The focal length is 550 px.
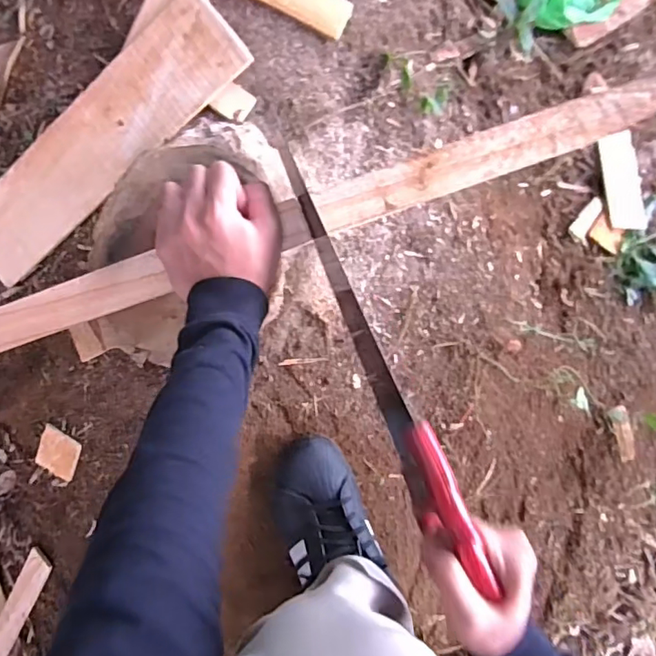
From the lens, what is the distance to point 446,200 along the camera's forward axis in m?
0.70

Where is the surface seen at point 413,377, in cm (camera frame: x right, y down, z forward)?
(9.6, 6.2, 67.8)

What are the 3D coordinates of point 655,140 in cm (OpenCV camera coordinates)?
(46.1, -26.7, 90.3)

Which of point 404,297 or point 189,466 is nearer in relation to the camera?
point 189,466

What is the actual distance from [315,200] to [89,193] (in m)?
0.31

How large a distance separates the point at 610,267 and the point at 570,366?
0.477ft

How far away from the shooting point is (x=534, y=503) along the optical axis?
0.77 metres

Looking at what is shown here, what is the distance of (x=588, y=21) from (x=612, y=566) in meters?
0.76

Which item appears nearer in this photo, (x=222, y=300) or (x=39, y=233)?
(x=222, y=300)

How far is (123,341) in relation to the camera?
47.5 cm

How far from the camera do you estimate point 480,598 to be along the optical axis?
375 millimetres

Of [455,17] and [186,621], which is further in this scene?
[455,17]

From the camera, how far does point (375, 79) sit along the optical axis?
26.67 inches

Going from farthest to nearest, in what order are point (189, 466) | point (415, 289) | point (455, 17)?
point (455, 17), point (415, 289), point (189, 466)

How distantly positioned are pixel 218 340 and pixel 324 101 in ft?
1.28

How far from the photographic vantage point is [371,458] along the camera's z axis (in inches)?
26.11

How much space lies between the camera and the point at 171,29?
59.5 cm

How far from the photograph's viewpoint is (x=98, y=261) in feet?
1.55

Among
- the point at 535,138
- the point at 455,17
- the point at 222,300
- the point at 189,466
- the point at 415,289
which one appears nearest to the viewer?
the point at 189,466

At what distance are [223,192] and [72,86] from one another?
35.1cm

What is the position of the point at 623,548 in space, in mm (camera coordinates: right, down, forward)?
(397, 307, 808)

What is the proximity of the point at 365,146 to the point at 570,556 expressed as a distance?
60.1cm

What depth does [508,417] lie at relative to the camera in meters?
0.76
